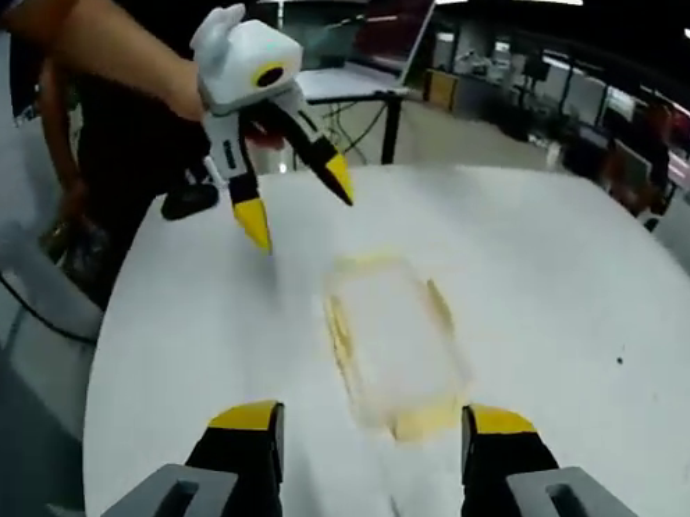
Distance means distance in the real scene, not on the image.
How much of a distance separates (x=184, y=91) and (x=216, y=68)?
3.12 inches

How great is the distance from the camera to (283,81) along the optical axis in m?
0.200

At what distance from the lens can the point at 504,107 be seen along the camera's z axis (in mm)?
3821

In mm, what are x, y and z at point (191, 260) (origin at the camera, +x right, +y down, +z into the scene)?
(-190, 0, 329)

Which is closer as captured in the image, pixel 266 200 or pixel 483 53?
pixel 266 200

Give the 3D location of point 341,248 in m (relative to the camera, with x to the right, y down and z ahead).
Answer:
(-0.004, -0.012, 0.353)

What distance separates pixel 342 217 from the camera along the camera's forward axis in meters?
0.403

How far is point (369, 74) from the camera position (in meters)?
0.572

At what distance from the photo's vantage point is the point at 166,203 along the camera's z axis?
40.4 centimetres

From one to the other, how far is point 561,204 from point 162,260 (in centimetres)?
73.1

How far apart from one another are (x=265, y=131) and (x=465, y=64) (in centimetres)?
548.8

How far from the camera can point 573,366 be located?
224 millimetres

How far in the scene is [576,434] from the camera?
16.9cm

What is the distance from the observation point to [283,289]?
29.8 centimetres

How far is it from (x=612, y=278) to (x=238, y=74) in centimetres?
55.9

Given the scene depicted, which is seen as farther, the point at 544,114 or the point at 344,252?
the point at 544,114

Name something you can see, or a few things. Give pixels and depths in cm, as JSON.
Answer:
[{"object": "container", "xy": [391, 342], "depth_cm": 25.3}]

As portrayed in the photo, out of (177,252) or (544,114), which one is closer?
(177,252)
